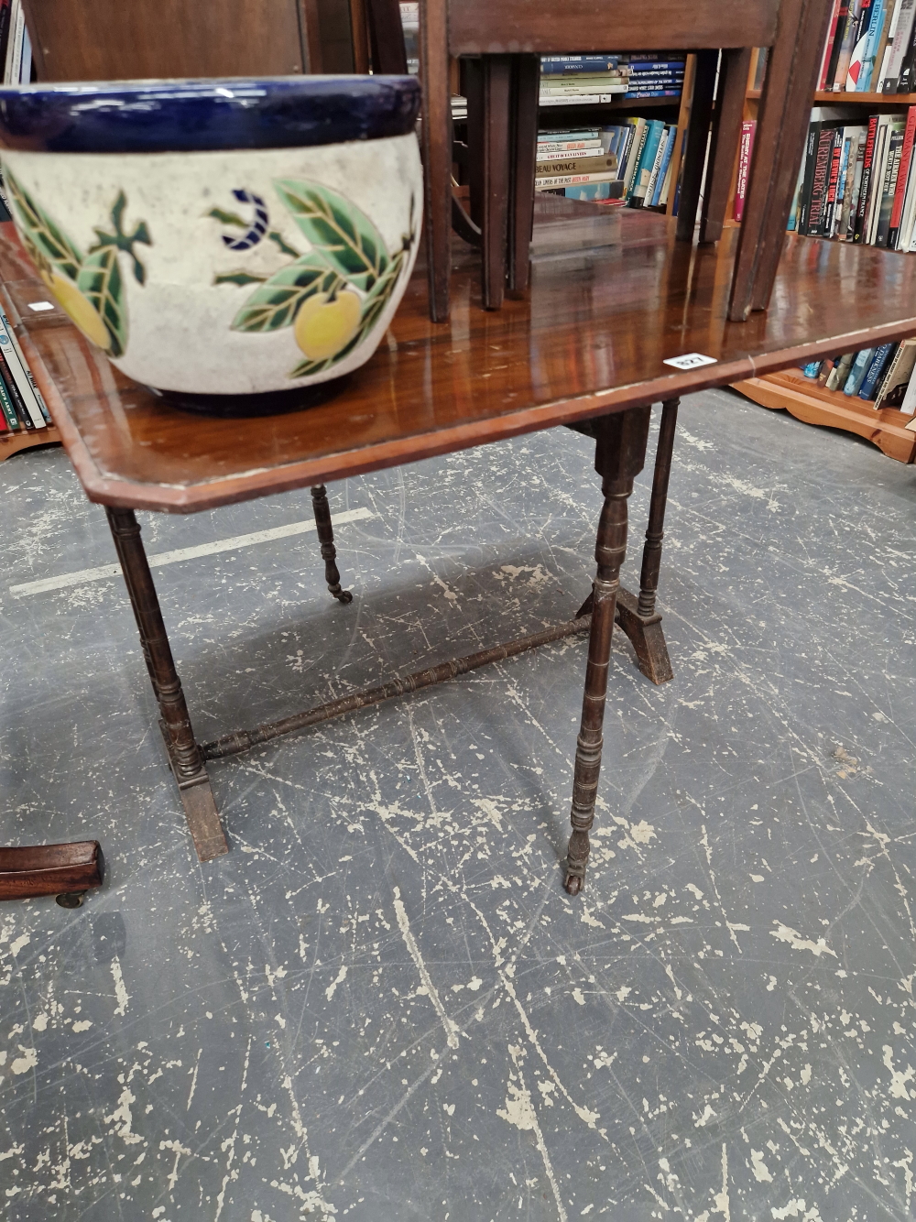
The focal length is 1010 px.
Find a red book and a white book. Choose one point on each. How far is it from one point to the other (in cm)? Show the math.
Red book: at (744, 165), depth ~ 208.4 cm
White book: at (875, 181), depth ~ 190.4 cm
Difference across the image ~ 22.5 cm
Depth difference = 208.4 - 190.4 = 18.0 cm
Straight-line distance = sqrt(difference across the image**2 + depth difference**2) = sqrt(22.5**2 + 18.0**2) = 28.8 cm
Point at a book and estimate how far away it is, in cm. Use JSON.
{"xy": [889, 182], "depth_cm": 188.7}
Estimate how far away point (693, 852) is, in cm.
118.7
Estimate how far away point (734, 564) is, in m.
1.627
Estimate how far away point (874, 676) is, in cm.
138.9
